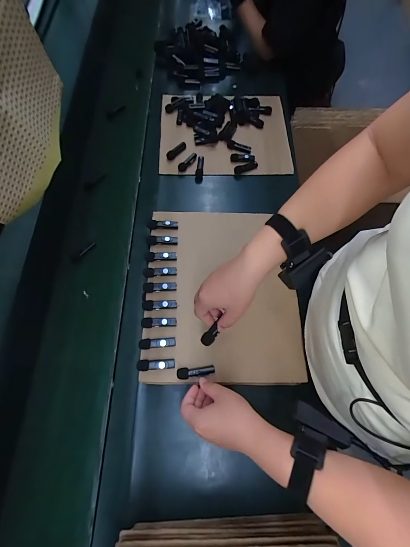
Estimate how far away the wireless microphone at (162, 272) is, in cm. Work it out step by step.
Opposite edges: (143, 272), (176, 272)
Physical span across the line of sight ≈ 6.7 cm
Apparent span = 176 - 143 = 33 px
Focal length ≈ 270 px
Depth = focal length × physical span / apparent span = 270 × 6.7 / 33 = 54.8 cm
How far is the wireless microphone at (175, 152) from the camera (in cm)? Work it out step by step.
Opposite edges: (166, 159), (185, 143)
Physical span across the line of sight ≈ 6.5 cm
Apparent span = √((185 - 166)² + (159 - 143)²) = 25 px
Depth = focal length × physical span / apparent span = 270 × 6.5 / 25 = 70.2 cm
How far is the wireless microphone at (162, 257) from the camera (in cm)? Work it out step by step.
Opposite edges: (145, 257), (176, 255)
Physical span across the line of sight ≈ 6.4 cm
Apparent span = √((176 - 145)² + (257 - 255)²) = 31 px
Depth = focal length × physical span / apparent span = 270 × 6.4 / 31 = 55.7 cm
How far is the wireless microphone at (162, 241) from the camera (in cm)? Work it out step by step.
Opposite edges: (146, 240), (177, 240)
Physical span across the line of sight ≈ 6.5 cm
Apparent span = 177 - 146 = 31 px
Depth = focal length × physical span / apparent span = 270 × 6.5 / 31 = 56.6 cm
